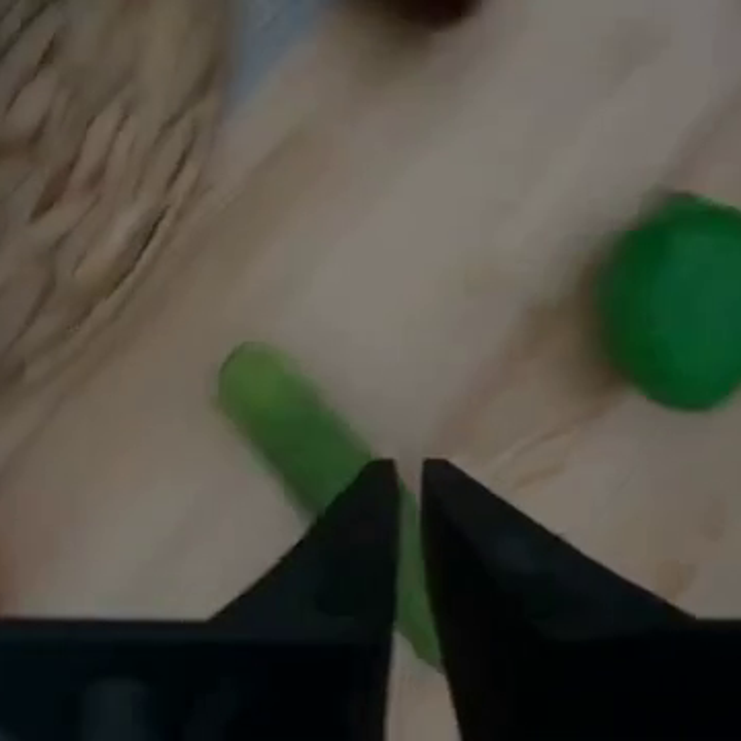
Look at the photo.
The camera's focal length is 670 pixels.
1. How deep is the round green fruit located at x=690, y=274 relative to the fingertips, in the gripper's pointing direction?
0.158 meters
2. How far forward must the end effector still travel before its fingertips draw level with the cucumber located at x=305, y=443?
0.141 meters
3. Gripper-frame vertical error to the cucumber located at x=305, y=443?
0.059 meters down
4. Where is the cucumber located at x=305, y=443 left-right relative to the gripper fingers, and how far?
0.030 meters left
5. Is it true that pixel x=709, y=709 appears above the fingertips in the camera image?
no
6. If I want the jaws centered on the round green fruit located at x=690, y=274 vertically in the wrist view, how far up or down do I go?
0.005 meters up
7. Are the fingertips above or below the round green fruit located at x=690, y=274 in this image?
below
